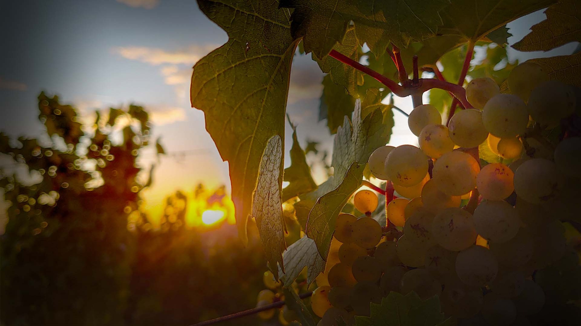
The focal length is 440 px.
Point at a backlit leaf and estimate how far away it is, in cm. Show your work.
Pixel: (270, 204)
Opposite edges: (270, 137), (276, 279)
Apparent size = sqrt((276 - 270)^2 + (279 - 137)^2) = 142 px
Actual size: about 4.8 cm
Depth = focal length * actual size / apparent size = 440 * 4.8 / 142 = 14.9 cm
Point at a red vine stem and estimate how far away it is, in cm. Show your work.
Pixel: (406, 88)
Opposite edges: (329, 54), (471, 105)
Apparent size = sqrt((471 - 329)^2 + (105 - 54)^2) = 151 px
Actual size: about 5.4 cm
Depth = focal length * actual size / apparent size = 440 * 5.4 / 151 = 15.7 cm
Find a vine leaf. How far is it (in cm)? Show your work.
Pixel: (346, 171)
Opposite edges: (316, 247), (377, 109)
Apparent size = sqrt((377 - 316)^2 + (247 - 109)^2) = 151 px
Actual size: about 5.8 cm
Depth = focal length * actual size / apparent size = 440 * 5.8 / 151 = 16.9 cm
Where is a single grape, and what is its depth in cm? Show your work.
Pixel: (505, 115)
Opposite edges: (482, 112), (528, 119)
Apparent size = sqrt((528 - 482)^2 + (119 - 112)^2) = 47 px
Actual size: about 1.3 cm
Depth = focal length * actual size / apparent size = 440 * 1.3 / 47 = 12.2 cm
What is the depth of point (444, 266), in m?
0.14
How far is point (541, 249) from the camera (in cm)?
13.4
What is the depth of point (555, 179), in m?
0.12
